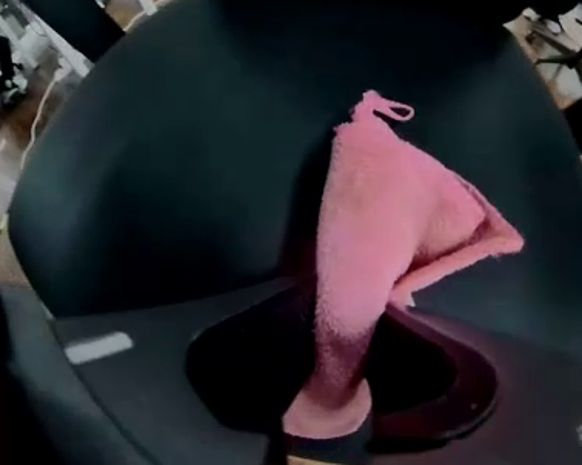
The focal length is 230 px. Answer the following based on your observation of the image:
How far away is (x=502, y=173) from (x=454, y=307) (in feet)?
0.28

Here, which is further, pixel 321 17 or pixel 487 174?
pixel 321 17

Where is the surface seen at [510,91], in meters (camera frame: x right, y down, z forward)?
(0.173, -0.103, 0.108)

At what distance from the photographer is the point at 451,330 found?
0.06 meters

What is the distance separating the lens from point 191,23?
0.19 meters

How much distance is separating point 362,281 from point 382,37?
0.659 feet

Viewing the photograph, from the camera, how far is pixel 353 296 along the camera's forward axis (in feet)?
0.29

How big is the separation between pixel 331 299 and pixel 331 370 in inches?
1.32

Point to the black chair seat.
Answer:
(162, 145)

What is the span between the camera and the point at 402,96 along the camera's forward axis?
0.12 m

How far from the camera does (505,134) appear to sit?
10.3cm

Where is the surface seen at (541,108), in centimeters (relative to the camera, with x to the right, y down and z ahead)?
(20.0, -8.8, 9.9)

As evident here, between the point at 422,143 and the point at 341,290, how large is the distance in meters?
0.09

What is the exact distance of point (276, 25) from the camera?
16.7 cm

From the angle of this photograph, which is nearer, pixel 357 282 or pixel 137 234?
pixel 357 282

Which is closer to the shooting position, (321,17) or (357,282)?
(357,282)

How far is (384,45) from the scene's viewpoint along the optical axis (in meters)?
0.14

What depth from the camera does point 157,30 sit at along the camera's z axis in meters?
0.19
